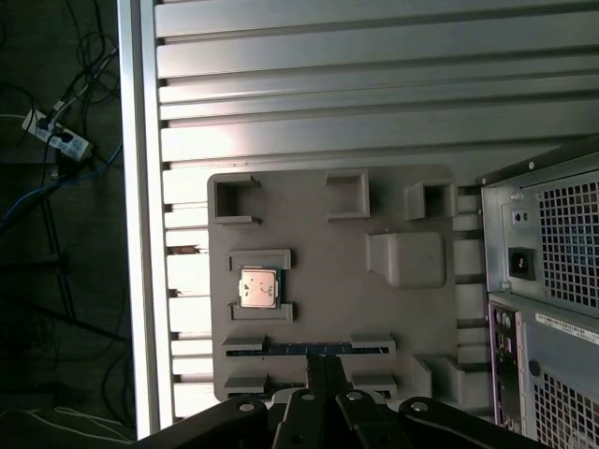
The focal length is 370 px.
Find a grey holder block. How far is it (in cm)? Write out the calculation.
Pixel: (431, 198)
Edges: (405, 200), (456, 198)
Size in the image = sqrt((456 - 405)**2 + (200 - 198)**2) = 51 px
Actual size ~ 4.2 cm
Distance = focal length * actual size / size in the image = 370 * 4.2 / 51 = 30.5 cm
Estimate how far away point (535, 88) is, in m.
0.330
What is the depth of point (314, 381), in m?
0.122
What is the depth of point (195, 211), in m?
0.345
